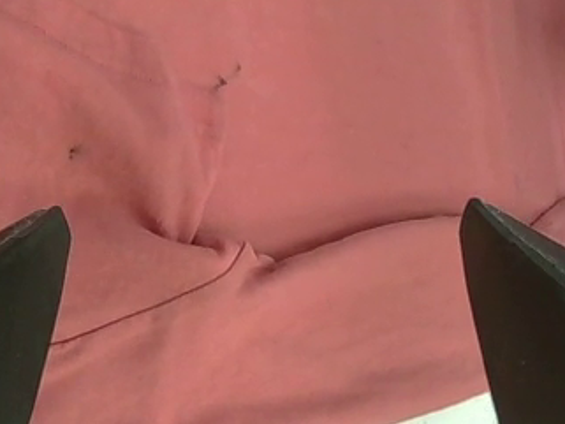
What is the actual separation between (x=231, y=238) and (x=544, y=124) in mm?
334

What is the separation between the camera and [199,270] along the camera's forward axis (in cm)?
29.2

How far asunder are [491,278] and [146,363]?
0.19 m

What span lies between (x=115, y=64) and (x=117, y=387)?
5.15 inches

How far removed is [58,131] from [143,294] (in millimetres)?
72

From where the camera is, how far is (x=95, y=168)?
0.27m

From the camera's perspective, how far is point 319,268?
1.151 ft

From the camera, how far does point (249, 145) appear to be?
0.33 metres

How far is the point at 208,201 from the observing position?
1.022 feet

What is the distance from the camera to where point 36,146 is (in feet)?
0.83

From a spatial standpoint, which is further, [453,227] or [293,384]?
[453,227]

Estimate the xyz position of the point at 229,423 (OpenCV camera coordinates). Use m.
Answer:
(-0.023, 0.092, 0.314)

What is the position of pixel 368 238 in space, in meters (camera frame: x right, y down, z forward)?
(0.046, 0.013, 0.376)

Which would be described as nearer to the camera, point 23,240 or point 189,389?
point 23,240

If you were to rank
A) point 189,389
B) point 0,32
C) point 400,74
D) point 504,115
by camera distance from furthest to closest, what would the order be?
point 504,115, point 400,74, point 189,389, point 0,32

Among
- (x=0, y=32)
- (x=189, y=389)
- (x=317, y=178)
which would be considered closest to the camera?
(x=0, y=32)

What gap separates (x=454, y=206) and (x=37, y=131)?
278mm

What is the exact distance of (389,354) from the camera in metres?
0.39

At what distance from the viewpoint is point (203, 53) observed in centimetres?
31.8

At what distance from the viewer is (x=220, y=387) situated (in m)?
0.31

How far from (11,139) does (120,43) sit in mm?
69

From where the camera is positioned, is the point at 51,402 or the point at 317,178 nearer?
the point at 51,402

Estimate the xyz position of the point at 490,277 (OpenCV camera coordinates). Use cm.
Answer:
(3.9, 1.2, 13.3)
